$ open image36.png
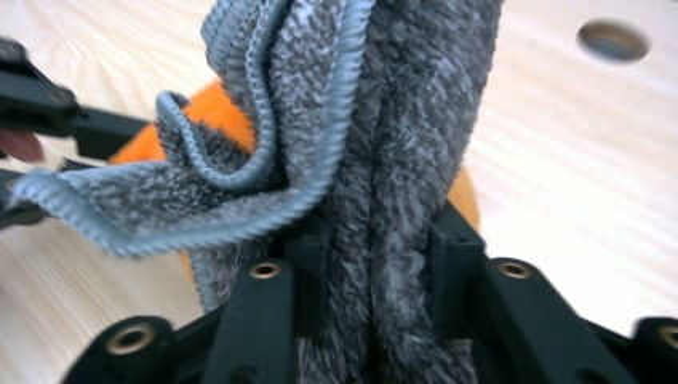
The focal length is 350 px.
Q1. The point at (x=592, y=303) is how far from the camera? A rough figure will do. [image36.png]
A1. 18 centimeters

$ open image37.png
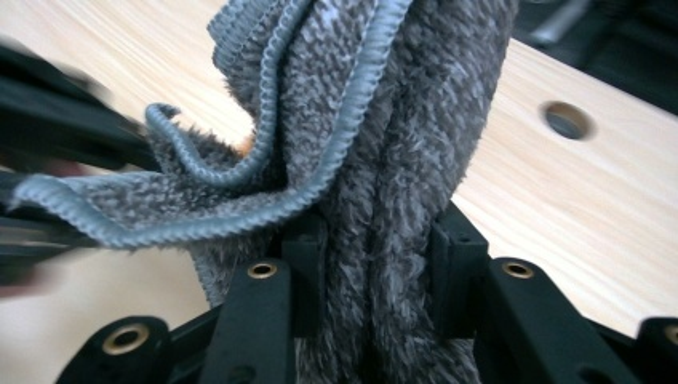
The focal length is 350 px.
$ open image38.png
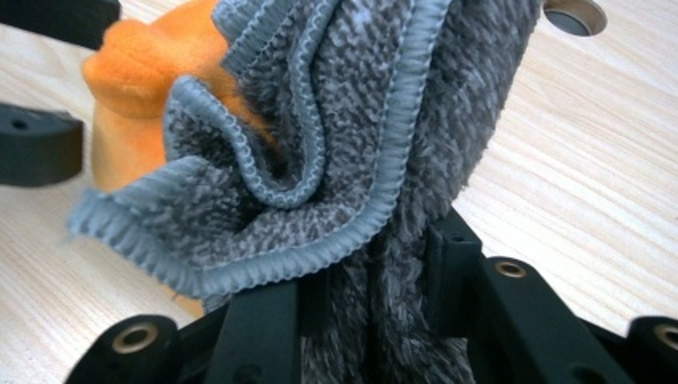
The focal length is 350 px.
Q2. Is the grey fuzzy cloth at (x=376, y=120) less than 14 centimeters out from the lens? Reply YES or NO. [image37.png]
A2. YES

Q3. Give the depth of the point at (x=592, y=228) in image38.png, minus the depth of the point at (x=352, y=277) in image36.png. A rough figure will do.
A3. 12 centimeters

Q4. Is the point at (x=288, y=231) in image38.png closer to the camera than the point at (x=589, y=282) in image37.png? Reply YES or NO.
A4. YES

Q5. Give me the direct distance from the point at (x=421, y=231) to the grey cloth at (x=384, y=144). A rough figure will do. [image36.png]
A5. 2 centimeters

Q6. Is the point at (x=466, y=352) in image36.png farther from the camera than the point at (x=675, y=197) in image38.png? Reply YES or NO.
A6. NO

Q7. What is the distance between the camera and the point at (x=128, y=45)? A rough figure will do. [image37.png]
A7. 34 centimeters

